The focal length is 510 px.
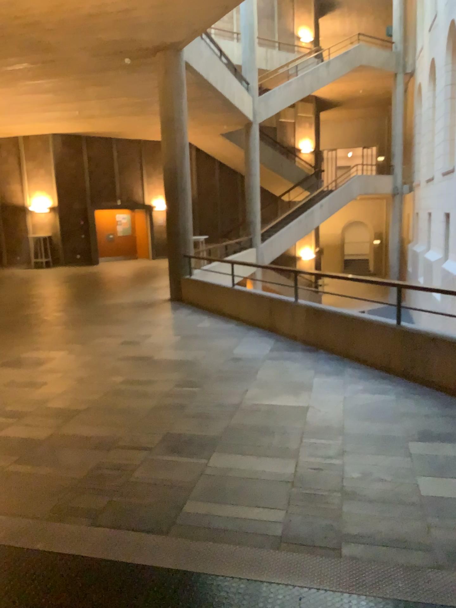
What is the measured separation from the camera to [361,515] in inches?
110

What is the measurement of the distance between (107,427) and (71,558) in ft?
5.23

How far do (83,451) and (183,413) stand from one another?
95 cm

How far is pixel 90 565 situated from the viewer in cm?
244

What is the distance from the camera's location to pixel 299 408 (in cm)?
434

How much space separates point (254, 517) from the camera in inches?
111

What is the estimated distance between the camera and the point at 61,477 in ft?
10.8

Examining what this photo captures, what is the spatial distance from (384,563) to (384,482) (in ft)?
2.52

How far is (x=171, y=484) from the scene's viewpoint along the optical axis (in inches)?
125

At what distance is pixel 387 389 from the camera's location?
4715 millimetres

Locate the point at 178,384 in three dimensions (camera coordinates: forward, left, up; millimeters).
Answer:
(4977, 478, -854)

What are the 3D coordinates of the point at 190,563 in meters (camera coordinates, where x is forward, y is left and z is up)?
(2.43, 0.18, -1.26)

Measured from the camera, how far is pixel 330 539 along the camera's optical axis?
2.60 m

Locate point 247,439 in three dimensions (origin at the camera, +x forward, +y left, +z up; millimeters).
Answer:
(3785, -149, -1056)

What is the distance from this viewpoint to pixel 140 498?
3021 mm

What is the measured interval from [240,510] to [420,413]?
6.55ft
